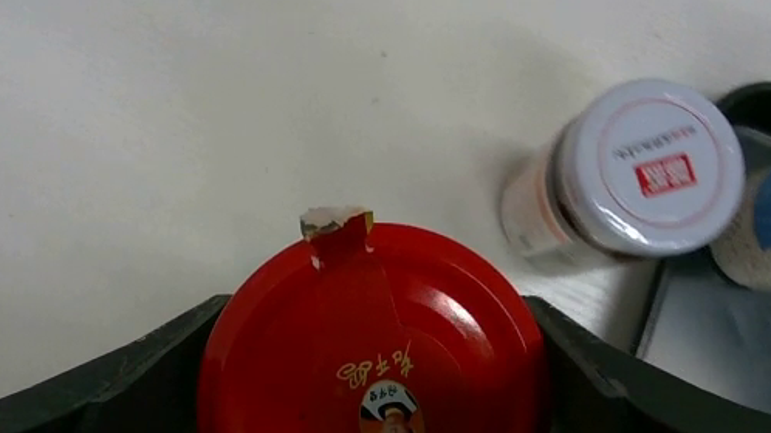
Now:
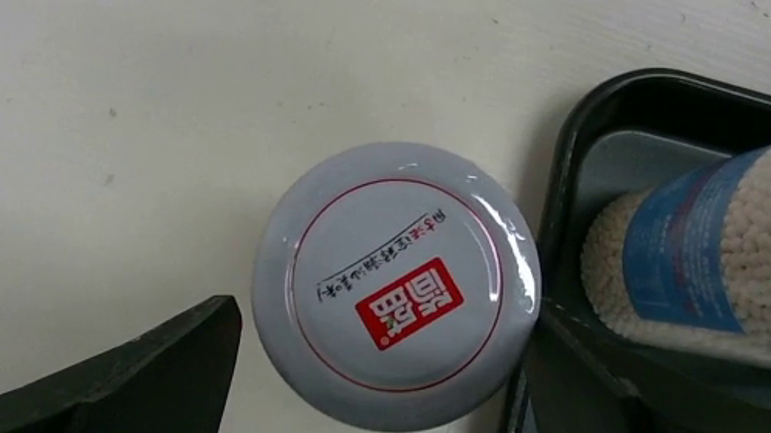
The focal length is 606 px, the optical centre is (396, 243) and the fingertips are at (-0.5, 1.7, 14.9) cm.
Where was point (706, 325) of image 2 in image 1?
out of view
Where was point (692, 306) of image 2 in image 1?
out of view
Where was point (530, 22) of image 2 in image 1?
[683, 41]
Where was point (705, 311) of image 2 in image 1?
out of view
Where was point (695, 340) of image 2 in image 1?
out of view
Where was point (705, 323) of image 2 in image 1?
out of view
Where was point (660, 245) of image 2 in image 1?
out of view
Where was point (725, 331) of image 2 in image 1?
out of view
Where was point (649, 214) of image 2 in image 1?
out of view
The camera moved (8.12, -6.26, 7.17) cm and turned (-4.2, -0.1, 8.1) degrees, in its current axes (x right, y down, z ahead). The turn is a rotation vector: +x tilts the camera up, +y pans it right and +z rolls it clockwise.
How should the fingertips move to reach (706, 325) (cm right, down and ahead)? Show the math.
Match in image 1: out of view, so can't triangulate
Estimated depth ~ 15.5 cm
Right of the camera = (x - centre x) * depth / focal length = (706 - 396) * 15.5 / 606 = 7.9 cm
Down from the camera = (y - centre y) * depth / focal length = (325 - 243) * 15.5 / 606 = 2.1 cm
Offset = (right, down, depth) - fingertips = (7.9, 2.1, 15.5) - (-0.5, 1.7, 14.9) = (8.4, 0.4, 0.6) cm
Between the fingers? no
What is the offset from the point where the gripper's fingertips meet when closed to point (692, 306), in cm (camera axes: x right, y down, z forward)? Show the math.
Match in image 1: out of view, so can't triangulate
Estimated depth ~ 15.6 cm
Right of the camera = (x - centre x) * depth / focal length = (692 - 396) * 15.6 / 606 = 7.6 cm
Down from the camera = (y - centre y) * depth / focal length = (306 - 243) * 15.6 / 606 = 1.6 cm
Offset = (right, down, depth) - fingertips = (7.6, 1.6, 15.6) - (-0.5, 1.7, 14.9) = (8.1, -0.1, 0.7) cm
Between the fingers? no
